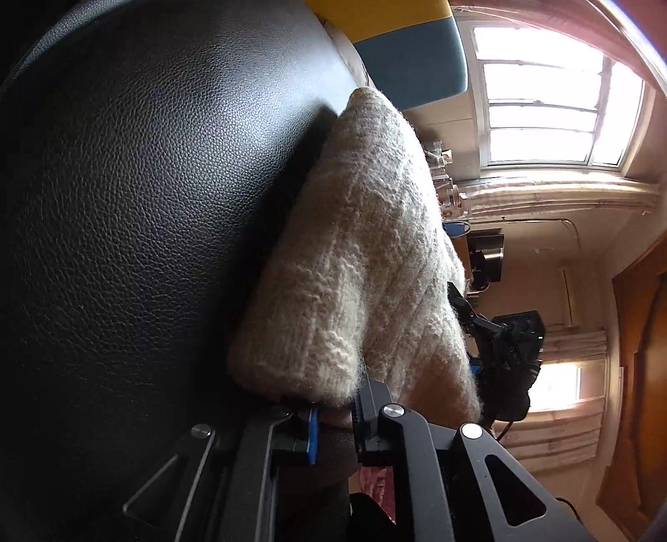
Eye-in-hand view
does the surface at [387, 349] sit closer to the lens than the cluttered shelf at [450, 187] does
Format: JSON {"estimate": true}
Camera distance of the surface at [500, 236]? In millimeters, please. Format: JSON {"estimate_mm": 2089}
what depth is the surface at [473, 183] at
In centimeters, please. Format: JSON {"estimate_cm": 148.9}
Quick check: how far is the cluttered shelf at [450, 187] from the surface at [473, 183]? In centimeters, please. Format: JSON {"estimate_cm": 43.3}
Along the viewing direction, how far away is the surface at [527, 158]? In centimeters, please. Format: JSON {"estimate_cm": 125.9}
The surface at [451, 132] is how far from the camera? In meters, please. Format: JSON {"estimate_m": 1.175}
